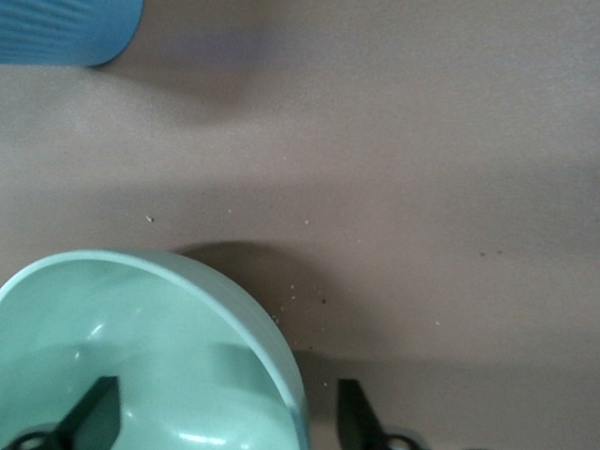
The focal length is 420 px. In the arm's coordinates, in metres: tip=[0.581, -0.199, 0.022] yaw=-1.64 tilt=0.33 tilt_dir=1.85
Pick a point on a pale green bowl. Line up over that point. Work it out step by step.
Pale green bowl: at (204, 364)
Going straight down, the gripper lands at: (249, 365)
Error right in the picture ≈ -0.023 m
Error up in the picture ≈ -0.004 m
Picture right, in the arm's axes = (cos(yaw), sin(yaw)) = (cos(-1.64), sin(-1.64)) = (-0.069, -0.998)
Picture up, in the arm's axes = (-sin(yaw), cos(yaw)) = (0.998, -0.069)
Move = error right × picture right + error up × picture up = -0.023 × (-0.069, -0.998) + (-0.004) × (0.998, -0.069) = (-0.002, 0.023) m
New position = tip + move = (0.581, -0.199) + (-0.002, 0.023) = (0.579, -0.176) m
Length of the move = √((-0.002)² + 0.023²) = 0.023 m
Already lined up (within 0.02 m)? 0.023 ≥ 0.02, so no
